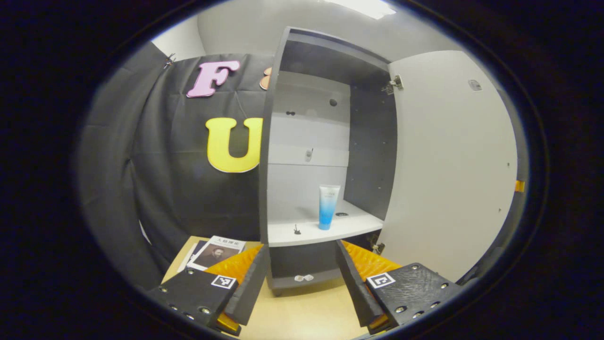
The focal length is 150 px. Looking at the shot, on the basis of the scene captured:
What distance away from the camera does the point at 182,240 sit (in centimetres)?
63.6

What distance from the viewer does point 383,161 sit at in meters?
0.463

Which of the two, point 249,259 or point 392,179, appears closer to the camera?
point 249,259

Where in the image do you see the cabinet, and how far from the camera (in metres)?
[373, 141], 0.513 metres

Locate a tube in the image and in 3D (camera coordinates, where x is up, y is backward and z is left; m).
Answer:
(328,206), at (-0.101, -0.379, -0.072)

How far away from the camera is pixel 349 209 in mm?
556

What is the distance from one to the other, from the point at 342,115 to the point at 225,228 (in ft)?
3.040

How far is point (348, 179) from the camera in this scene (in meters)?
0.671

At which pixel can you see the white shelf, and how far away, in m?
[321,232], 0.375 m

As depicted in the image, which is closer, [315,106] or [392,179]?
[392,179]

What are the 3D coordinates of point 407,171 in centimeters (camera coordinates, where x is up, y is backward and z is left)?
(0.4, -35.6, -30.5)

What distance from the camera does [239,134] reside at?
72.7cm

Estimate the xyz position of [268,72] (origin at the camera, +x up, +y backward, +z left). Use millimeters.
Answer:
(741, -765, 216)

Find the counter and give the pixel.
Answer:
(306,311)

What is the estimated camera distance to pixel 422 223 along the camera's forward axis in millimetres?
279

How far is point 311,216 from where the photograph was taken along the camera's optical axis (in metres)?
0.481

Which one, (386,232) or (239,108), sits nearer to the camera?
(386,232)

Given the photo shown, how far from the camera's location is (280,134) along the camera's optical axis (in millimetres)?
575

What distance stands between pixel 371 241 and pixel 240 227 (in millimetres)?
681

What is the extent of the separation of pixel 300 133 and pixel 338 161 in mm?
218

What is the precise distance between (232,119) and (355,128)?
624mm
